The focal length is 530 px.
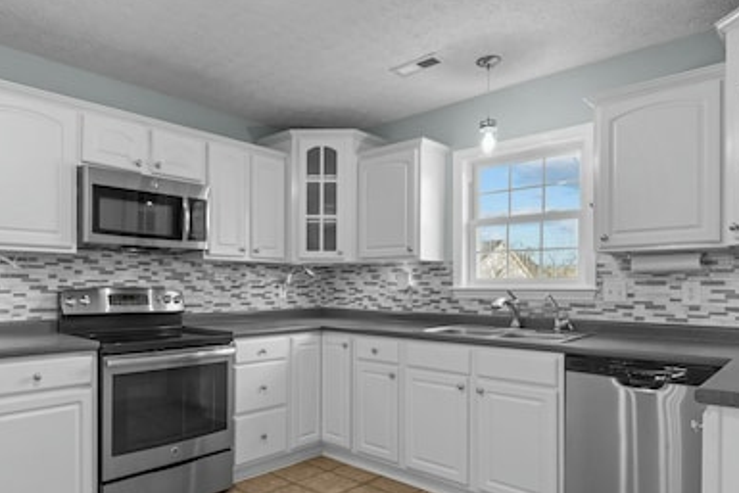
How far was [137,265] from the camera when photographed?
10.6 ft

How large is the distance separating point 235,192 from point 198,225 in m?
0.45

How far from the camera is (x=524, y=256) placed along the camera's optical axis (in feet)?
11.7

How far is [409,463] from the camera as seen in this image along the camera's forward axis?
3.03m

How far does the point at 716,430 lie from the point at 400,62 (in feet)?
7.89

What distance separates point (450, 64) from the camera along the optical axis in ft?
10.5

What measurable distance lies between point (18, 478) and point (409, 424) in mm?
1977

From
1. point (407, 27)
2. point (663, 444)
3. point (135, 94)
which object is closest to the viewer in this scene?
point (663, 444)

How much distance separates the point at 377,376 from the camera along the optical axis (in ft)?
10.6

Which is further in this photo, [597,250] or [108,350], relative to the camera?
[597,250]

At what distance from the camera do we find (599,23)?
2.78m

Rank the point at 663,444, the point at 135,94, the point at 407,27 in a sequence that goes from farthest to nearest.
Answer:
the point at 135,94
the point at 407,27
the point at 663,444

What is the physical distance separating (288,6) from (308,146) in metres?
1.45

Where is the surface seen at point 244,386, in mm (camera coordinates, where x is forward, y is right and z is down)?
(3055, -746, 835)

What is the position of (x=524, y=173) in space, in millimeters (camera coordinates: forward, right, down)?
(3618, 985, -455)

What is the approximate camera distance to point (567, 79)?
3343 mm

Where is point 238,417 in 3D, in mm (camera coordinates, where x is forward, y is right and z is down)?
(3006, -771, 1007)

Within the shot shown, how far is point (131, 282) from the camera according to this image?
10.5 ft

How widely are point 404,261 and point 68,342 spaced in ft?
7.16

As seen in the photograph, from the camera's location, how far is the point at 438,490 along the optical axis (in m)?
2.96

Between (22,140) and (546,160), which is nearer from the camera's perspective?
(22,140)

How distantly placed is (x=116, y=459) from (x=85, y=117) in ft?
5.71

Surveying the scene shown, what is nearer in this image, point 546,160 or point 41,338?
point 41,338
